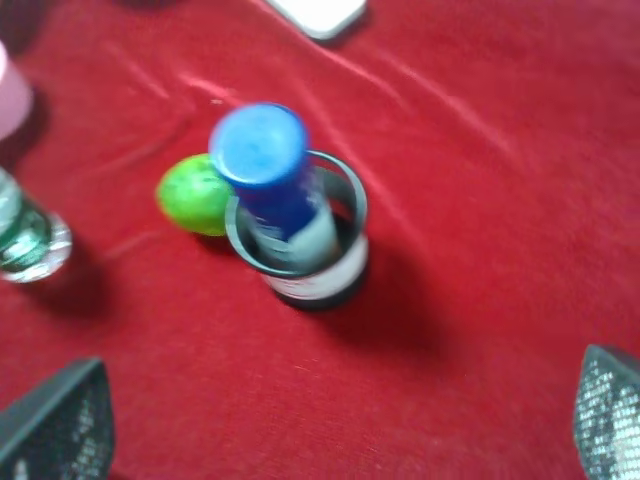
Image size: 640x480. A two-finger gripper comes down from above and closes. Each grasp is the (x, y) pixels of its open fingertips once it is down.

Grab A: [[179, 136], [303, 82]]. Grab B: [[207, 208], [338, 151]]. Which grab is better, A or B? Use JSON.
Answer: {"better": "B", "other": "misses"}

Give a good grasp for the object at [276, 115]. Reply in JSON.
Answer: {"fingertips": [[206, 224], [340, 136]]}

